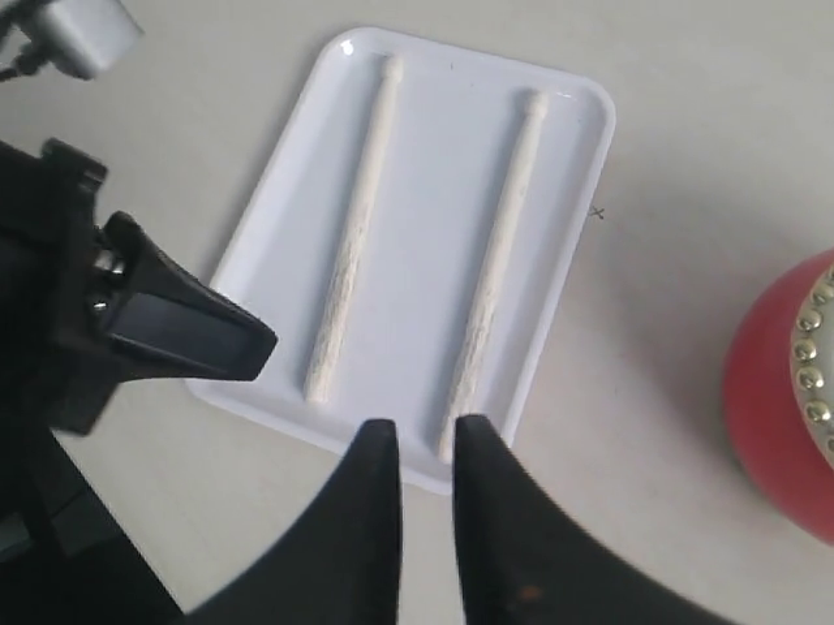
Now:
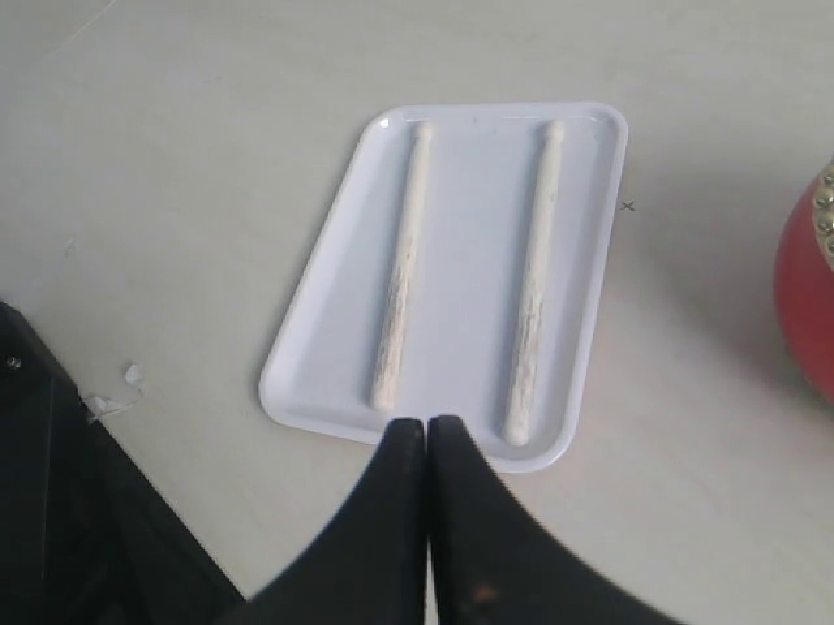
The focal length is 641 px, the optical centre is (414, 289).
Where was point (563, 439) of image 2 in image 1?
hidden
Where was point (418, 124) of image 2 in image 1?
[388, 59]
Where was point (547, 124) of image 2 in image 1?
[531, 94]
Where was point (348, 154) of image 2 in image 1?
[301, 78]
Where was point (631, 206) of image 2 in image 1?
[601, 213]
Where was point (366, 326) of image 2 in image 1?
[305, 302]
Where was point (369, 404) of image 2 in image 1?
[303, 396]
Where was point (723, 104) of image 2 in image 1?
[719, 112]
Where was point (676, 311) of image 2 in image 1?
[625, 347]
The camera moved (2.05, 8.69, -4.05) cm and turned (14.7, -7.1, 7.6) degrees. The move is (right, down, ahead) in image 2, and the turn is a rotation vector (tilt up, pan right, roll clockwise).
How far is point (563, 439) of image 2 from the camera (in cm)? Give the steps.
Same point in image 1: hidden, so can't triangulate
Depth ≈ 33.0 cm
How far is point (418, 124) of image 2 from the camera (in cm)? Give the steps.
Same point in image 1: (388, 59)
Lens distortion: small
With the camera's turn undone = (388, 59) rotated by (-14.7, 7.1, -7.6) degrees = (449, 232)
Parallax in y = 232 − 124 = 108 px
Pixels from centre = 232 − 289 = -57 px
Depth = (focal length × move down − pixels from centre × move ahead) / parallax = (641 × 8.69 − (-57) × (-4.05)) / 108 = (5570.29 − 230.85) / 108 = 5339.44 / 108 = 49.4 cm
